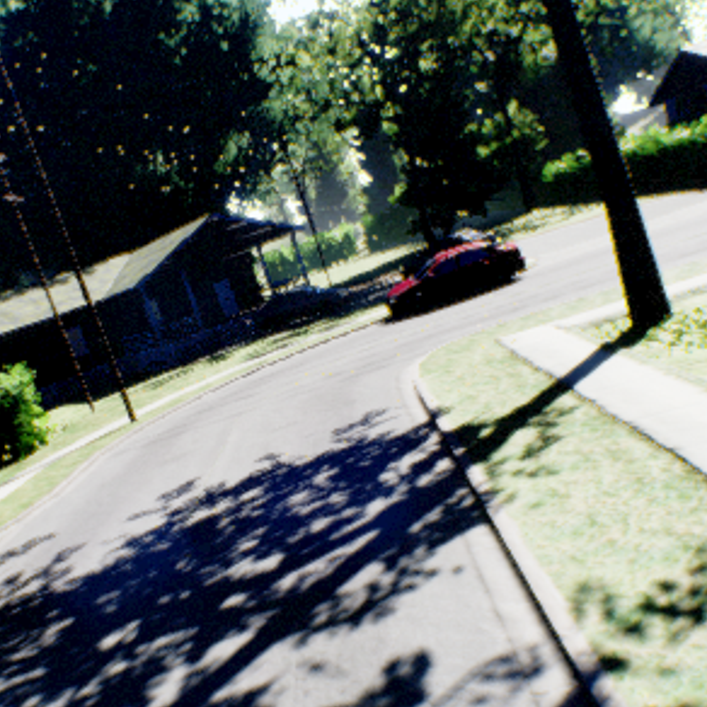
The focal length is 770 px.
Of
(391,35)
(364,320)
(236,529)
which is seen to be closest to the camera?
(236,529)

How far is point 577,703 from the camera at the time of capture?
5.67 meters

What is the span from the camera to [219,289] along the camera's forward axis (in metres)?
46.7

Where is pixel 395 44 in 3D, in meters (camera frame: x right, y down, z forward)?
(2.29, -19.22, 50.47)

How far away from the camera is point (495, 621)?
7007mm

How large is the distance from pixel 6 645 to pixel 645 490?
796cm

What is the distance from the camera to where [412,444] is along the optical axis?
13.0 meters

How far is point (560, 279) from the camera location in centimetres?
2516

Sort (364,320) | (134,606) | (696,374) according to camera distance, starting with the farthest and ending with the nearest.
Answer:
1. (364,320)
2. (696,374)
3. (134,606)

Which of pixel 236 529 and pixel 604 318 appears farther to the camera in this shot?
pixel 604 318

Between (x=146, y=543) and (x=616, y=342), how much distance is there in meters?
9.40

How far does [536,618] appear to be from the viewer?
688 centimetres

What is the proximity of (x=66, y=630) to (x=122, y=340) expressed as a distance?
112ft

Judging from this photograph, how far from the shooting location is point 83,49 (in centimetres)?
5139

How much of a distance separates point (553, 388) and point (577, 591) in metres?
6.65

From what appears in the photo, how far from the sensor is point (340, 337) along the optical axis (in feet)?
94.1

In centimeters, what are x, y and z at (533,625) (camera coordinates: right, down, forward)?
(149, 233, 678)

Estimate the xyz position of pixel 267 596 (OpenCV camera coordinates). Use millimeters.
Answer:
(-1017, 2813, 8743)

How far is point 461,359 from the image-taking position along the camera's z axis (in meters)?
17.7

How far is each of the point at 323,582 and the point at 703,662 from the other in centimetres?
417

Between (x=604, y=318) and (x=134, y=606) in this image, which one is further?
(x=604, y=318)

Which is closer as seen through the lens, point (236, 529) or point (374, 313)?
point (236, 529)

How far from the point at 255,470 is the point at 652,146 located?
37.8m
